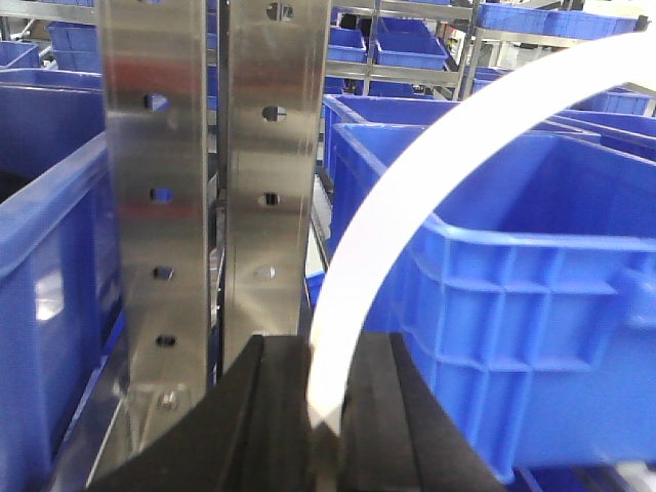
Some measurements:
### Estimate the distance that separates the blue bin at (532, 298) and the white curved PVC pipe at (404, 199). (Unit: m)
about 0.201 m

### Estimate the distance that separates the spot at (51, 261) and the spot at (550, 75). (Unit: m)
about 0.253 m

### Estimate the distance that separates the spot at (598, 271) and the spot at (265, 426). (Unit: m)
about 0.243 m

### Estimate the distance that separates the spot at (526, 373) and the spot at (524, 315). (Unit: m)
about 0.035 m

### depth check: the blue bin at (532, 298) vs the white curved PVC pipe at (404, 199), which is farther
the blue bin

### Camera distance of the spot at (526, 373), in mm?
about 289 mm

